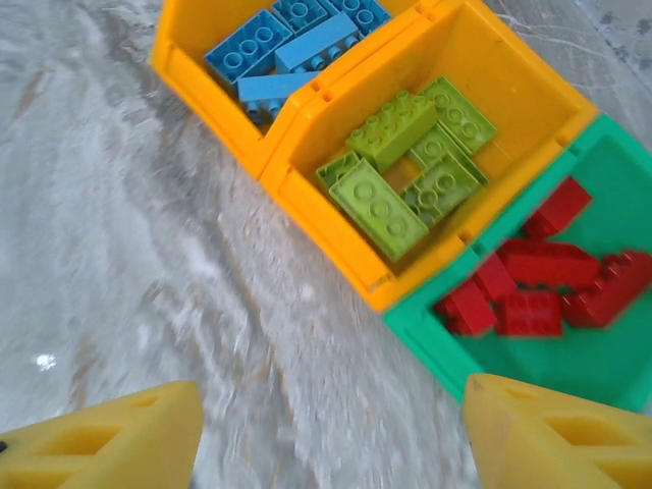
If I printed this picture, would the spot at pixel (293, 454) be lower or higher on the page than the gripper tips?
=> Lower.
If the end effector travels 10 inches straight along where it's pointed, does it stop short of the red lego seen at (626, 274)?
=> No.
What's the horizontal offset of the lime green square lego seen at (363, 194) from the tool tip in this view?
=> Right by 0.9 inches.
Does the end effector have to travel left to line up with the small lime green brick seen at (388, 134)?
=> No.
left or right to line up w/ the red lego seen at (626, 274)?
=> Right.
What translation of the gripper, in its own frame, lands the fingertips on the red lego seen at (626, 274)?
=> Right by 7.9 inches; down by 2.3 inches; forward by 6.4 inches.
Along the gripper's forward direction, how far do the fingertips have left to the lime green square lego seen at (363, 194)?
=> 7.3 inches.
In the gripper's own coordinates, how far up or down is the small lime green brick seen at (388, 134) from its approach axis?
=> Up by 0.9 inches.
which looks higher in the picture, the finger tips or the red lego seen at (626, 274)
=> The red lego seen at (626, 274).
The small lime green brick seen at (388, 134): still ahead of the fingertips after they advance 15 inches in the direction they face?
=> No.
